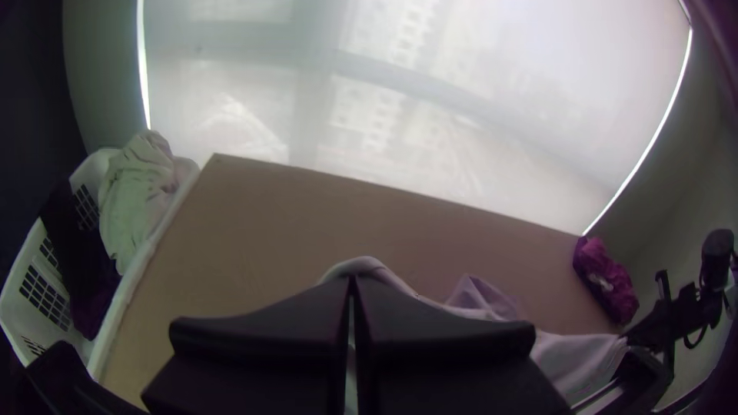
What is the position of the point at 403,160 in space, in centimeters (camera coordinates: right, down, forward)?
(16.2, -15.9, 78.4)

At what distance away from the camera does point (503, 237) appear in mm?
552

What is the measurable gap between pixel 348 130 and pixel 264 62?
0.991 ft

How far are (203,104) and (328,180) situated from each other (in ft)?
1.580

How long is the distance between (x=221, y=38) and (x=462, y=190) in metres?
0.868

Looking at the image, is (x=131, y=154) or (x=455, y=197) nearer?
(x=131, y=154)

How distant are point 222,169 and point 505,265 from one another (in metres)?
0.632

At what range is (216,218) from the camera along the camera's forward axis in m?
0.417

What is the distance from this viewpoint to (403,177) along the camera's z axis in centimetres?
82.6

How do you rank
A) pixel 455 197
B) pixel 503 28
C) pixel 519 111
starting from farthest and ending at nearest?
pixel 455 197 > pixel 519 111 > pixel 503 28

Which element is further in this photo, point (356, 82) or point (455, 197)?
point (455, 197)

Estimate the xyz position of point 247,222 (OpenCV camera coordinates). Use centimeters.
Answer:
(-17.6, 1.7, 42.8)

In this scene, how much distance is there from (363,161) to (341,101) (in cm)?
20.1

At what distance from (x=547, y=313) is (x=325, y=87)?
2.491 feet

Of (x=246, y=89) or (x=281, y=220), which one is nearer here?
(x=281, y=220)

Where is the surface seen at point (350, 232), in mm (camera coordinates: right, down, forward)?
(-1, 35, 465)

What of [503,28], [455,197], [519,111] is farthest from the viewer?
[455,197]

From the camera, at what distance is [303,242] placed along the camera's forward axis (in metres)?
0.428

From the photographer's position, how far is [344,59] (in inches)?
22.85

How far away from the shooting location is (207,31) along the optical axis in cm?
50.0

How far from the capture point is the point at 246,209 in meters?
0.446

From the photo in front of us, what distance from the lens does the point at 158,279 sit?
313 millimetres

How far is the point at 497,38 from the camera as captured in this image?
0.492 meters
